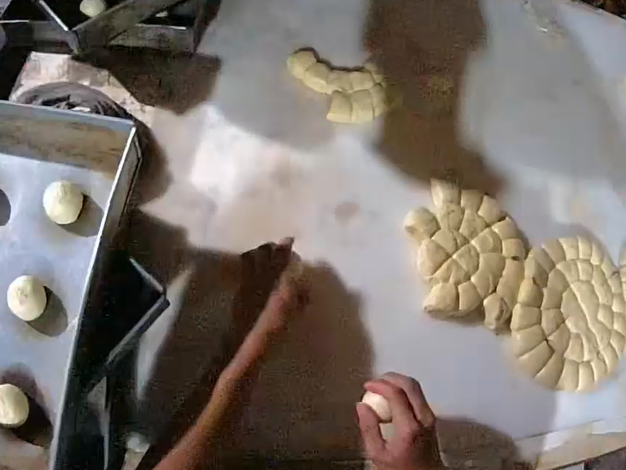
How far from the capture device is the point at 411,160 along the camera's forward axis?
718mm

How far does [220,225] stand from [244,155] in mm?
121

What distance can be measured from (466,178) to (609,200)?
390 mm

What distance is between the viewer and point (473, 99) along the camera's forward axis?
811 mm

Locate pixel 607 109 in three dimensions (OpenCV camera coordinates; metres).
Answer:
(0.739, -0.297, 0.912)

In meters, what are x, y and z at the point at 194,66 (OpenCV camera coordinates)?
(-0.206, -0.289, 0.718)

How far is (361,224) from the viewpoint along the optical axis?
2.206 ft

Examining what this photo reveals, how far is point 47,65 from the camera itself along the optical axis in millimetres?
672

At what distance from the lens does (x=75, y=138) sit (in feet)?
1.540

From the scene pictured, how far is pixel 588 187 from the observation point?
0.814m

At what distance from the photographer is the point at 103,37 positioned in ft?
2.243

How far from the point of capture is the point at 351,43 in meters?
0.801

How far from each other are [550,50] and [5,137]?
1.155 m

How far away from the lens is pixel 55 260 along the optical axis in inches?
17.43

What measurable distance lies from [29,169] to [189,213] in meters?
0.237

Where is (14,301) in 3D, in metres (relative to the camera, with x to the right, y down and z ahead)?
(-0.302, 0.073, 0.380)

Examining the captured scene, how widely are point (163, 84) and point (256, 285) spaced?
398 mm
